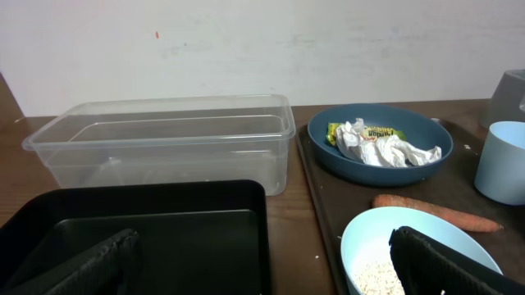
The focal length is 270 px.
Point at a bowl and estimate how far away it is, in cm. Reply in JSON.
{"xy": [427, 134], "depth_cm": 41.2}
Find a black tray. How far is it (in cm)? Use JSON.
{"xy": [198, 221], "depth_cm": 32.1}
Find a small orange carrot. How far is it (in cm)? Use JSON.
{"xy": [467, 221], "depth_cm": 28.5}
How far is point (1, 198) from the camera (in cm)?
37.1
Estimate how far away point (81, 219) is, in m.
0.329
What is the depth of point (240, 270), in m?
0.264
